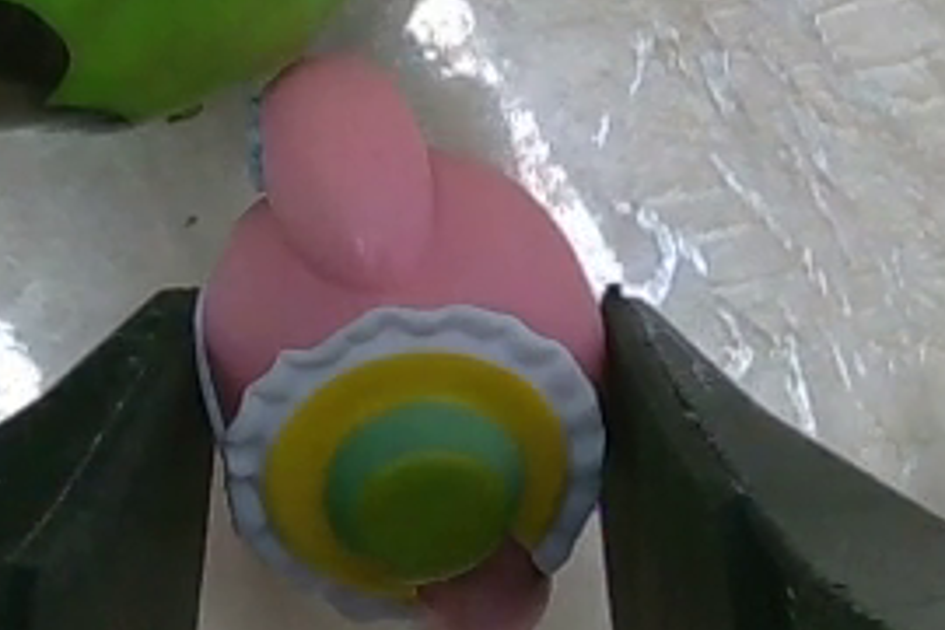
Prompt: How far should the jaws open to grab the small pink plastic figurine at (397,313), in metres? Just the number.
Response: 0.039

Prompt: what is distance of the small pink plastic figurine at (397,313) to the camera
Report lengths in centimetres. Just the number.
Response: 11.6

